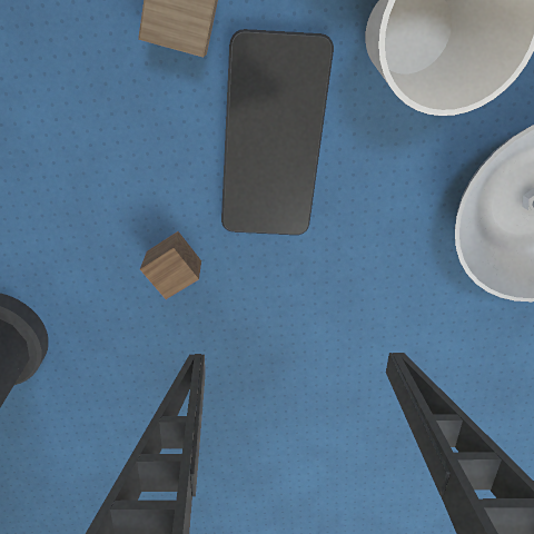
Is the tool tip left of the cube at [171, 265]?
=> Nope.
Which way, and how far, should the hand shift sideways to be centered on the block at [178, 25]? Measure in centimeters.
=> Approximately 4.6 cm left.
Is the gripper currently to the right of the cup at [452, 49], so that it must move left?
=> Nope.
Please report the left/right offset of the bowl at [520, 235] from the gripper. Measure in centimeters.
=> Looks like 21.0 cm right.
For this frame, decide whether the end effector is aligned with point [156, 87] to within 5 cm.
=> Nope.
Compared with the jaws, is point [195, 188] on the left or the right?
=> Left, as far as I can tell.
